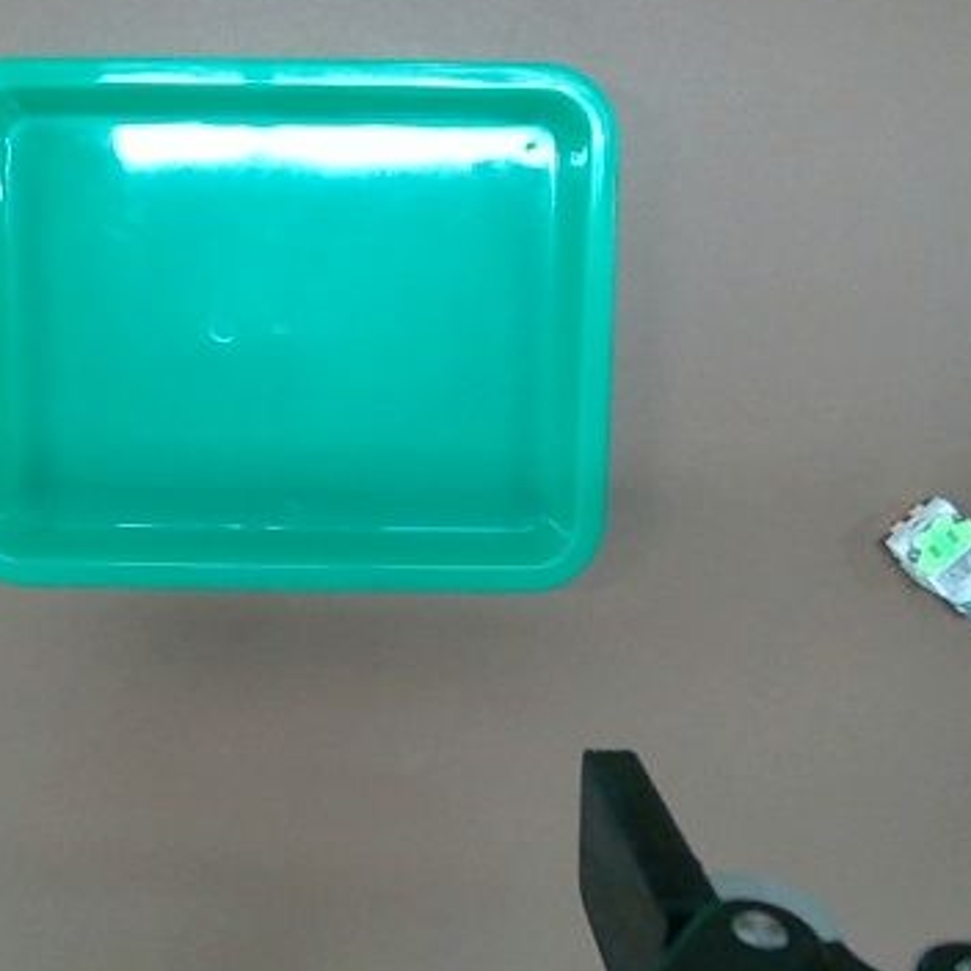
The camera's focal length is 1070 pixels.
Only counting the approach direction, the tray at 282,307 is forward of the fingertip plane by 401 mm.
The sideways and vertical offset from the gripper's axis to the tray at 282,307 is 19 mm to the left and 59 mm up.
